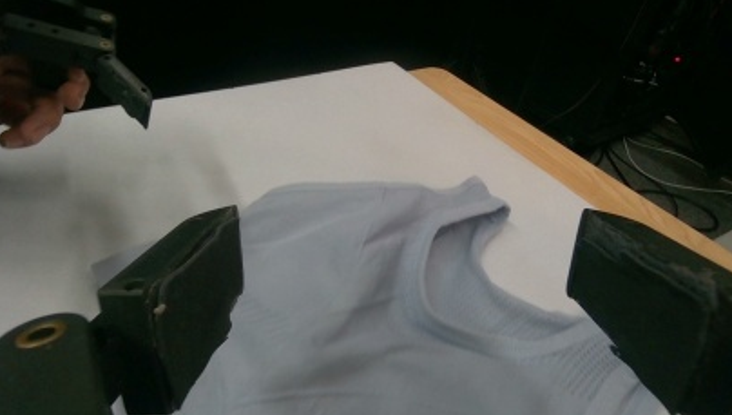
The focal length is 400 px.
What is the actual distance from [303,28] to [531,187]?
61.2cm

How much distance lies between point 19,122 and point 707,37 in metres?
2.121

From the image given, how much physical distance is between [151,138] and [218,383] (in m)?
0.305

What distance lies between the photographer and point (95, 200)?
0.343 m

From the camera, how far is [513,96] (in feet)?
5.363

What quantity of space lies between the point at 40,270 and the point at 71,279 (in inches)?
1.03

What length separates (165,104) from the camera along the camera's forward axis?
1.549 feet

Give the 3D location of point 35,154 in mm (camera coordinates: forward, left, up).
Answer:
(380, 322, 51)

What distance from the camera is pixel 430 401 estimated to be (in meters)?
0.219

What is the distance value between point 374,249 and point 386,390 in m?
0.090

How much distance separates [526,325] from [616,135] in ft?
5.672

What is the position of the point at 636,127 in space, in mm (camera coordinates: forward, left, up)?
(1718, -1190, 351)

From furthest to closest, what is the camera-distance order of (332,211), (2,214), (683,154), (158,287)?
(683,154), (2,214), (332,211), (158,287)

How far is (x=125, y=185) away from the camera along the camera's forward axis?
36.0cm

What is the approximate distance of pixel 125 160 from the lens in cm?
38.7

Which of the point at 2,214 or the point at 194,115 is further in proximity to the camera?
the point at 194,115

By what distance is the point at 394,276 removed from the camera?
0.270 m

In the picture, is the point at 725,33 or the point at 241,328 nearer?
the point at 241,328

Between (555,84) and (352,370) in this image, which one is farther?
(555,84)

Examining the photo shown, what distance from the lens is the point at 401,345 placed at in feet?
0.774

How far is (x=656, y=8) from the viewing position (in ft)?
4.123

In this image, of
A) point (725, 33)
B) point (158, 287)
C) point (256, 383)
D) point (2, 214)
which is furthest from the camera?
point (725, 33)

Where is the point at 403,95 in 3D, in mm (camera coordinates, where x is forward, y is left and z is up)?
(539, -51, 154)
